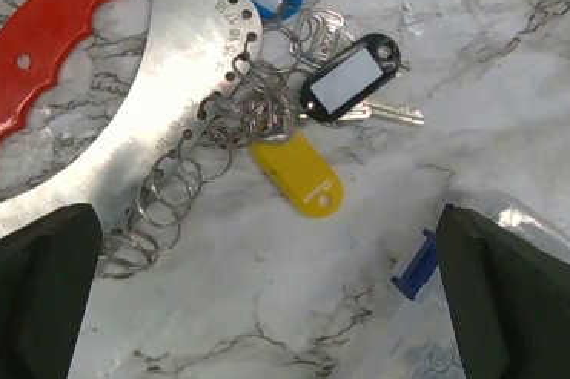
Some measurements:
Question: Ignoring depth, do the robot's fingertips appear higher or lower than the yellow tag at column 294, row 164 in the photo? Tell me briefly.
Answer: In the photo, the robot's fingertips appear lower than the yellow tag at column 294, row 164.

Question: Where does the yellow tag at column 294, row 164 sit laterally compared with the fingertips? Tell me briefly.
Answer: Just about 7 millimetres right.

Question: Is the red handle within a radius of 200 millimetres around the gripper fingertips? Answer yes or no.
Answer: Yes

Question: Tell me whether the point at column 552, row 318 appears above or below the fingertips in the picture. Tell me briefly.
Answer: In the picture, the point at column 552, row 318 is below the fingertips.

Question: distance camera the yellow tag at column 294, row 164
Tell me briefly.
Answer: 259 millimetres from the camera.

